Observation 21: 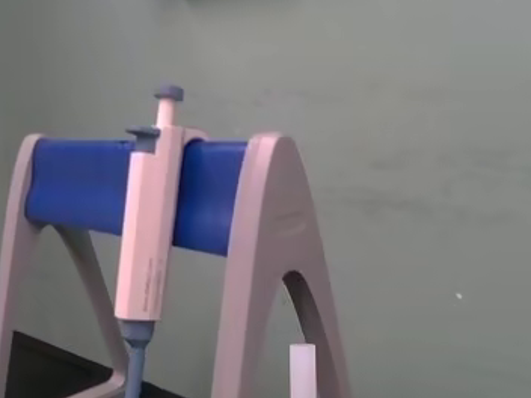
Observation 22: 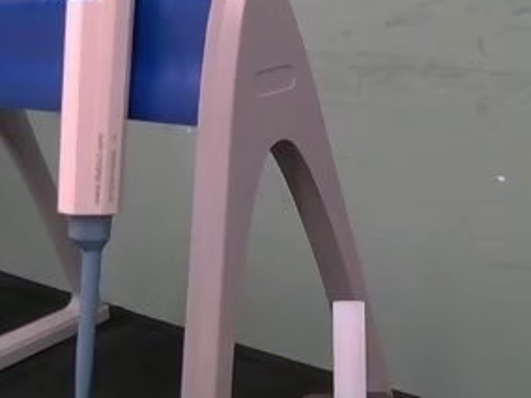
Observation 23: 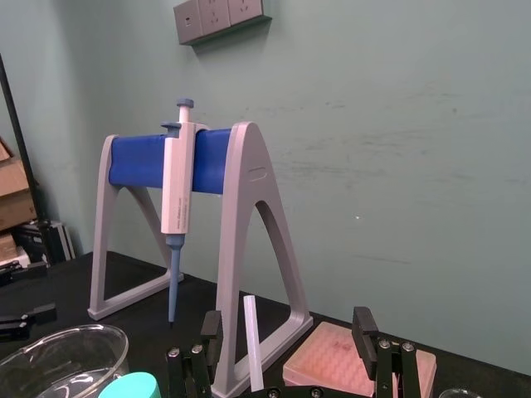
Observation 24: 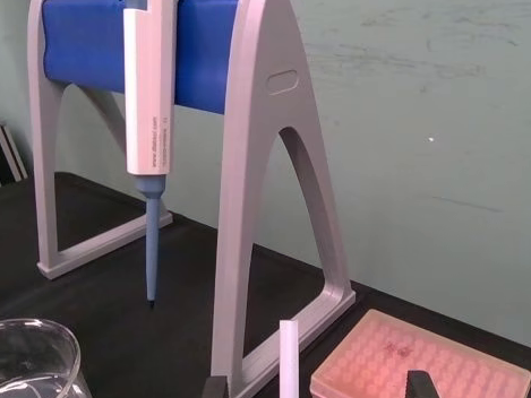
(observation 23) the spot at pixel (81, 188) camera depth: 137.0 cm
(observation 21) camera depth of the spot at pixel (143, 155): 35.6 cm
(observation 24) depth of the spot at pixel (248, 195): 27.3 cm
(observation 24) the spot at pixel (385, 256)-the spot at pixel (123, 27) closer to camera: the spot at pixel (123, 27)
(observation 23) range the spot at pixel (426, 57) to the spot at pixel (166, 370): 61.0 cm
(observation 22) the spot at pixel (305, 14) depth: 75.4 cm
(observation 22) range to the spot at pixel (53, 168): 106.7 cm
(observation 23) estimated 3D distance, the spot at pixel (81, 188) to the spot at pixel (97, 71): 51.2 cm
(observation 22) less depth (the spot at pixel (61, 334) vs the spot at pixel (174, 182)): the spot at pixel (61, 334)
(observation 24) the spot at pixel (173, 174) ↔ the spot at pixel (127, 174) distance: 23.0 cm
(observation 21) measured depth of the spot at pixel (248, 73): 82.3 cm
